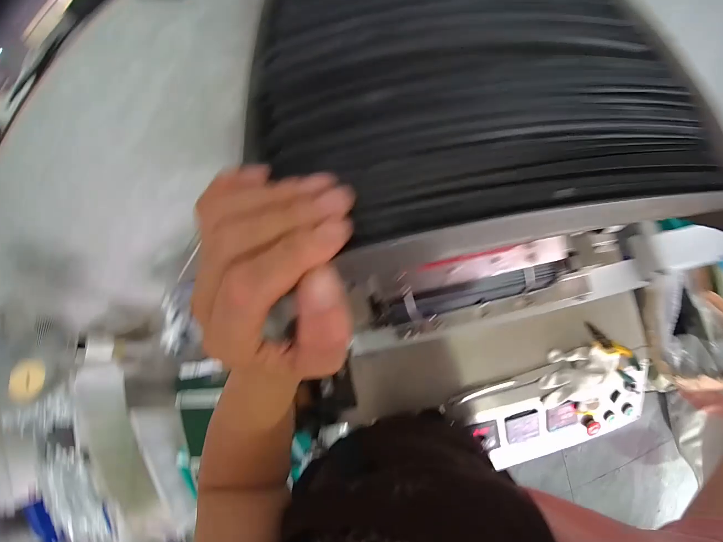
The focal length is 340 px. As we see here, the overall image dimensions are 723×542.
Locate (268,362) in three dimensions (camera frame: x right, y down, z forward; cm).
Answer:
(-4.2, 3.8, 14.1)

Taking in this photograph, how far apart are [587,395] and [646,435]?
2.749ft

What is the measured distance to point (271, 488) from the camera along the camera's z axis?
229 millimetres

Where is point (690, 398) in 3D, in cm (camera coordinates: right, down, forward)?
(111.8, 42.6, 68.6)

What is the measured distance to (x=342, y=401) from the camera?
0.62m

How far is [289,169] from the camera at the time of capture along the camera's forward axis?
14.8 centimetres

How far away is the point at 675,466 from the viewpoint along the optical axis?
719 millimetres

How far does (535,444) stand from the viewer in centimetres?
55.1

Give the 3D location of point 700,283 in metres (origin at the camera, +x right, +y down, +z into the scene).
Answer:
(0.875, 0.004, 0.556)

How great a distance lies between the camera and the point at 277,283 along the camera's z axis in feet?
0.37

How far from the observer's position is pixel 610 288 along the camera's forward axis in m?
0.49

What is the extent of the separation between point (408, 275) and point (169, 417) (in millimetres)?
882

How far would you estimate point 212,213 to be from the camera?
12.2 cm

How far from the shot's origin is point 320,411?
596 mm
